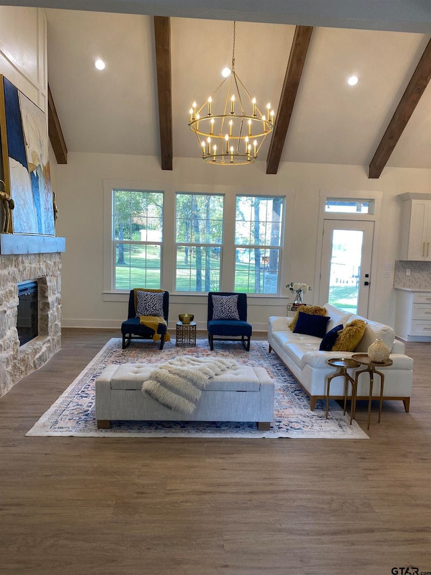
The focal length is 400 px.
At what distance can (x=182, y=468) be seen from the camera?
2.79 meters

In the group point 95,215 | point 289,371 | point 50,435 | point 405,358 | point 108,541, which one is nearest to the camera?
point 108,541

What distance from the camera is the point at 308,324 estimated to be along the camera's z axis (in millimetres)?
5273

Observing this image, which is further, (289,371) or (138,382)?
(289,371)

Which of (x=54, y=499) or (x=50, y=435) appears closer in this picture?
(x=54, y=499)

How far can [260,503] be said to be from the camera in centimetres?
244

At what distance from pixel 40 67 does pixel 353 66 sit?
13.8 feet

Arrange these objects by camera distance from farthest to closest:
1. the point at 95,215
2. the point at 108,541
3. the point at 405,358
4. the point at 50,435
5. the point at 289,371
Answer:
the point at 95,215 → the point at 289,371 → the point at 405,358 → the point at 50,435 → the point at 108,541

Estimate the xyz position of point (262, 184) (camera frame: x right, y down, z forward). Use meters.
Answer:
(0.83, -1.82, 7.09)

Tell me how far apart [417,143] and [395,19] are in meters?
5.39

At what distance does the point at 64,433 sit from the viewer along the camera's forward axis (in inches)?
126

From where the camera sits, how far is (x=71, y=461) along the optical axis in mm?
2822

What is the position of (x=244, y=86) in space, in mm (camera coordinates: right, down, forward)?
(410, -2877, 5762)

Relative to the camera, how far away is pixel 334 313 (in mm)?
5219

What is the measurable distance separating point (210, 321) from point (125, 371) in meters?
2.78

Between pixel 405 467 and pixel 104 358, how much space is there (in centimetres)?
371

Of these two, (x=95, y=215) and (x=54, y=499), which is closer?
(x=54, y=499)

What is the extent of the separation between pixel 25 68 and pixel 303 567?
5218mm

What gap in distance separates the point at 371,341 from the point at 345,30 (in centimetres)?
415

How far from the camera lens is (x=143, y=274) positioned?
7.25 metres

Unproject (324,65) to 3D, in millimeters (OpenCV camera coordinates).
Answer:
(1546, -3131, 5680)

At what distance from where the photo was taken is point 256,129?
22.0 feet

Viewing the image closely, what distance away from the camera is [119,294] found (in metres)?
7.14
